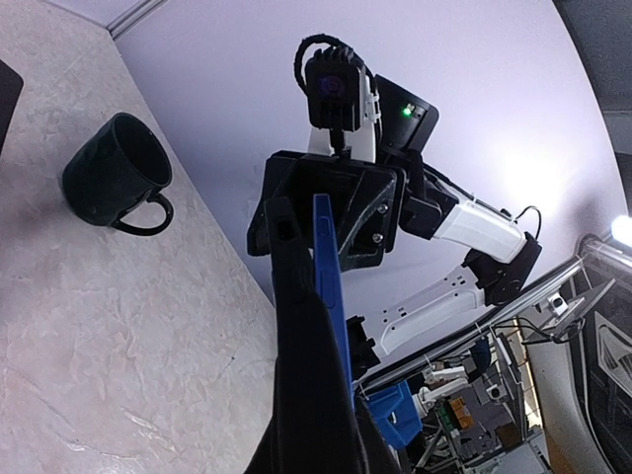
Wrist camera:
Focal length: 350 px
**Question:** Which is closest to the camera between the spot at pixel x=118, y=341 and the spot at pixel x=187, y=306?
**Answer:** the spot at pixel x=118, y=341

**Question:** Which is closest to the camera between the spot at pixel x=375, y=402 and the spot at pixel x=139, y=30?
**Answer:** the spot at pixel x=139, y=30

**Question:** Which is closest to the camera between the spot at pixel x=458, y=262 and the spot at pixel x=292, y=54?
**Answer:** the spot at pixel x=292, y=54

